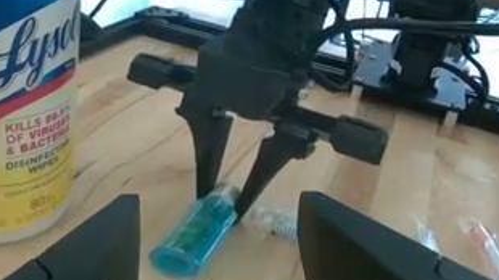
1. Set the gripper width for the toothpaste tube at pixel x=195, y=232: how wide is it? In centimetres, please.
approximately 2.7 cm
